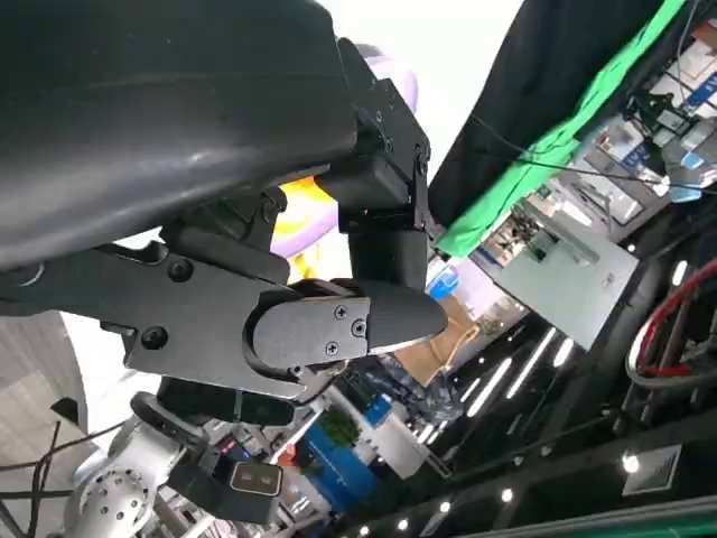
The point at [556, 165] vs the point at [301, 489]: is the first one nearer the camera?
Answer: Yes
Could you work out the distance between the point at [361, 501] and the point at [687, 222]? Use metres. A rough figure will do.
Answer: Going straight from the point at [361, 501] to the point at [687, 222] covers 5.2 metres.
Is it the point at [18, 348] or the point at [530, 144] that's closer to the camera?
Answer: Between the point at [18, 348] and the point at [530, 144], the lens is nearest to the point at [530, 144].
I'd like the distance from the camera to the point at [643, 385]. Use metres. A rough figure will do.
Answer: The distance from the camera to the point at [643, 385] is 3.5 metres.
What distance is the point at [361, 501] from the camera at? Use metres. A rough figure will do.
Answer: The point at [361, 501] appears at a camera distance of 5.7 metres.
